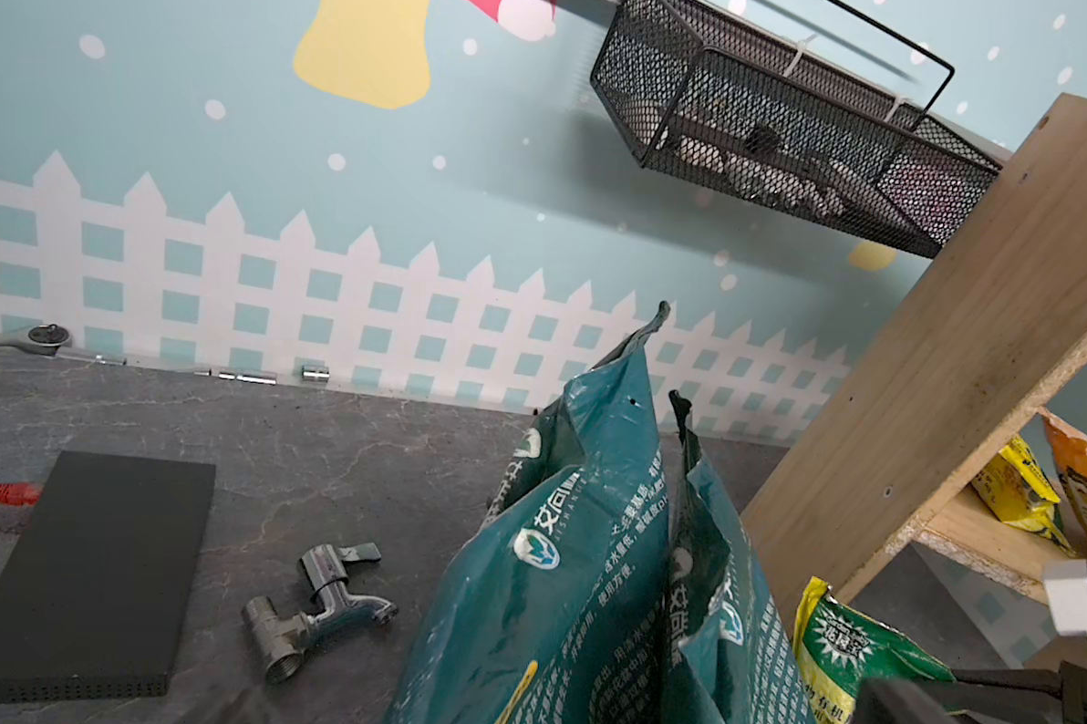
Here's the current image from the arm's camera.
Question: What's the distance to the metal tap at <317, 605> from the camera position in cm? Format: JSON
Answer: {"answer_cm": 44.1}

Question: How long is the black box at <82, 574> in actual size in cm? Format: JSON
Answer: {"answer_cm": 15.8}

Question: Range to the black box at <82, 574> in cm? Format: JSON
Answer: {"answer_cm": 38.2}

